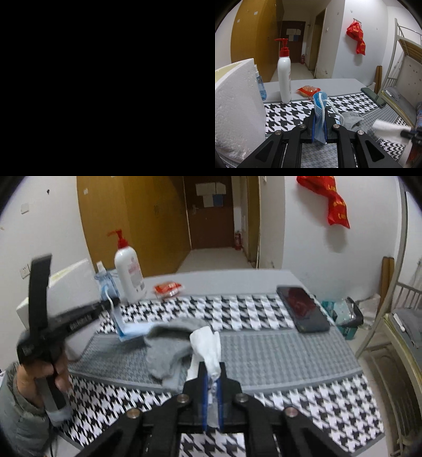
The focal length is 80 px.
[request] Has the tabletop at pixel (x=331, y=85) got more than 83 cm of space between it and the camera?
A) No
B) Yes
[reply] A
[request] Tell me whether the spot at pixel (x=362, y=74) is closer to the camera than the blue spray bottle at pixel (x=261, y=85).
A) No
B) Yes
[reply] A
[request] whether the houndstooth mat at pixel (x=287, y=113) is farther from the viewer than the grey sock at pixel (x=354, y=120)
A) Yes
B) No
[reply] A
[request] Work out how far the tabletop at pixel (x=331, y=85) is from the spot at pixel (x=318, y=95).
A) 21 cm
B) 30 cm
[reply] B
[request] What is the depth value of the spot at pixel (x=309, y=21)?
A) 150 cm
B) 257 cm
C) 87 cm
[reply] B
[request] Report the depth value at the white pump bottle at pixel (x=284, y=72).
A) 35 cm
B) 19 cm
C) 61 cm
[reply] B
